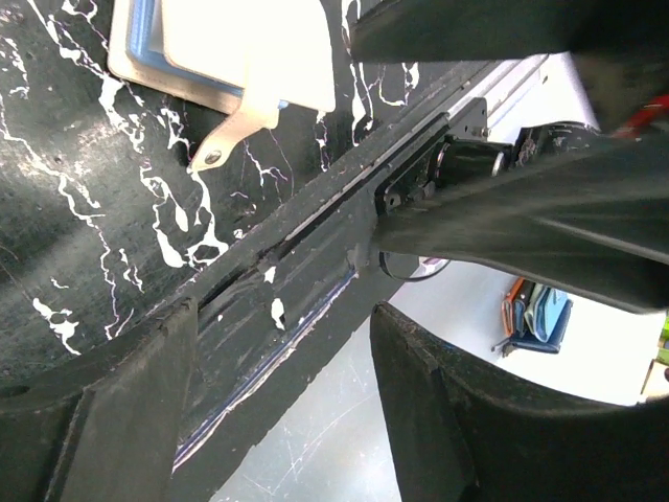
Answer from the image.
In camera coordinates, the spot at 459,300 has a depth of 59.0 centimetres.
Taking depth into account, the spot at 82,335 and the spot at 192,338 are 10.1 centimetres apart.
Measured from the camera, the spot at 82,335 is 20.6 centimetres away.
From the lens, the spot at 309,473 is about 40.7 centimetres away.
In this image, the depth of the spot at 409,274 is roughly 45.8 centimetres.
